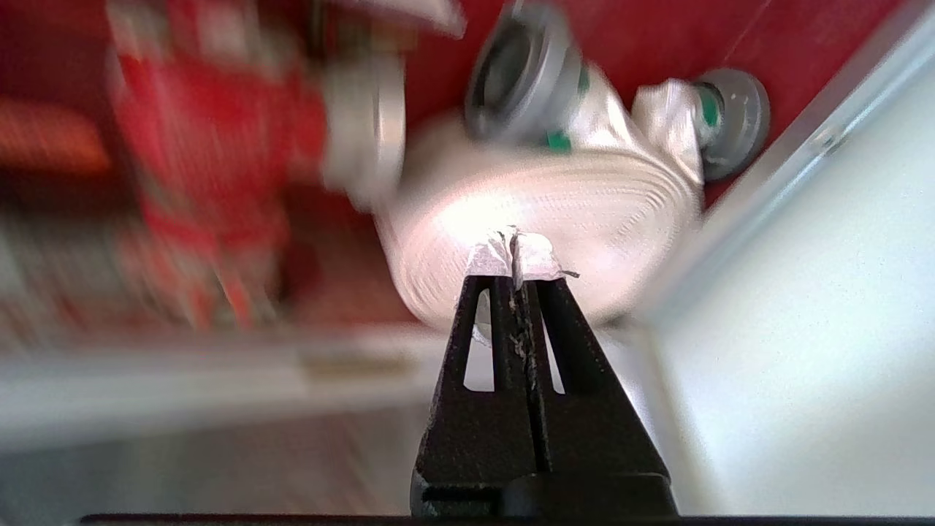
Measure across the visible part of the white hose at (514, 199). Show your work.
Actual size ≈ 27.3 cm
Endpoints: (384, 205), (699, 192)
Size in pixels = sqrt((699 - 384)^2 + (205 - 192)^2) = 315 px
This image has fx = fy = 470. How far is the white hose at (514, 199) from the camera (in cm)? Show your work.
Depth = focal length * actual size / size in pixels = 470 * 27.3 / 315 = 40.7 cm
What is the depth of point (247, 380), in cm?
34.2
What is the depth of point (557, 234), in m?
0.40
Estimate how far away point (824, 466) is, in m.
0.30
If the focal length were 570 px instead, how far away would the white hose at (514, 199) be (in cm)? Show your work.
Depth = focal length * actual size / size in pixels = 570 * 27.3 / 315 = 49.4 cm
